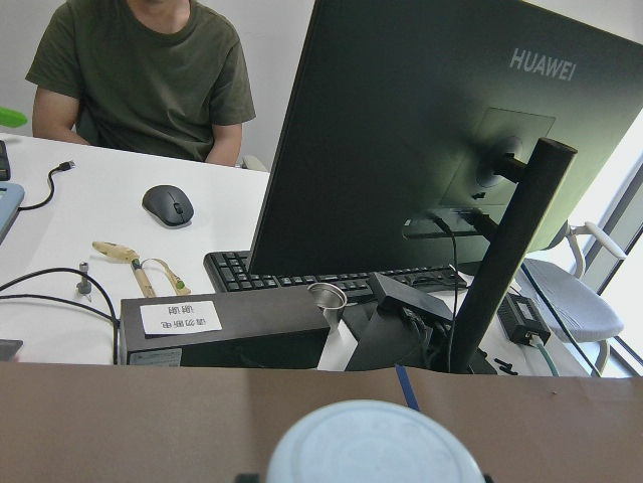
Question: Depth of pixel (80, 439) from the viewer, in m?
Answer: Maybe 0.330 m.

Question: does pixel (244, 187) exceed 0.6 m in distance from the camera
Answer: yes

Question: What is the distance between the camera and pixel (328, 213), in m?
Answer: About 0.481 m from the camera.

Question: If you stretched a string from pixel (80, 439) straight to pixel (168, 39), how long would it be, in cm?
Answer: About 102.0 cm, straight-line.

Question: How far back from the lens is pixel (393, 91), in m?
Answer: That's 0.420 m.

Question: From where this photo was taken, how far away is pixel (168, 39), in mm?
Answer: 1114 mm, roughly.

